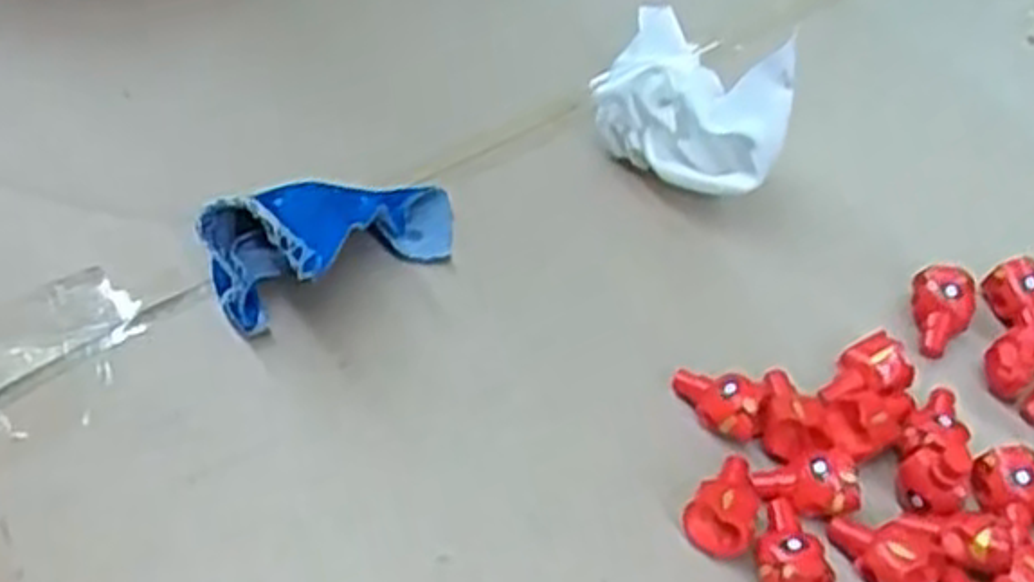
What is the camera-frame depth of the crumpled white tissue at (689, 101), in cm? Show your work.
Edges: (590, 83), (786, 130)
Real size across the view ≈ 6.3 cm
Size in the image = √((786 - 590)² + (130 - 83)²) = 202 px
Focal length ≈ 1220 px
Distance = focal length · real size / size in the image = 1220 · 6.3 / 202 = 38.0 cm
